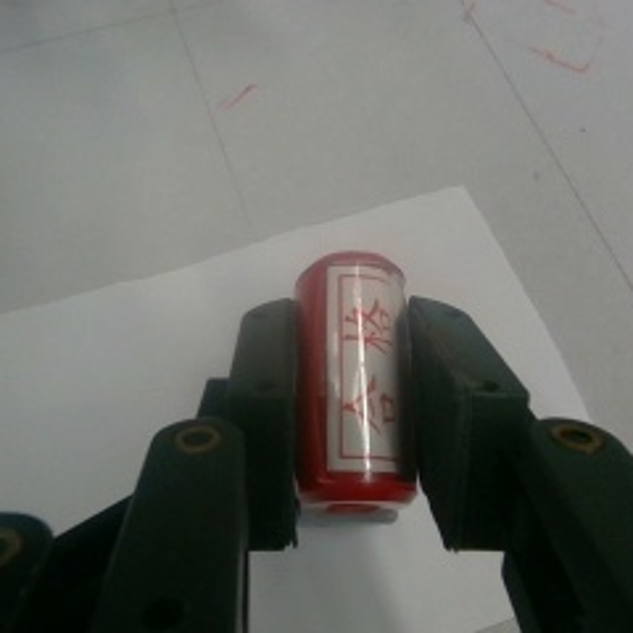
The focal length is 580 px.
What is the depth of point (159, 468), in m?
0.06
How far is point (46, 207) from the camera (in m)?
0.16
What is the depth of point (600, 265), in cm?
15.6
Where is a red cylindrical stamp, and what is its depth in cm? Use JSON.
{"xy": [357, 470], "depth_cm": 8.4}
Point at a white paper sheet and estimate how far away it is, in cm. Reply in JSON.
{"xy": [77, 373], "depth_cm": 14.1}
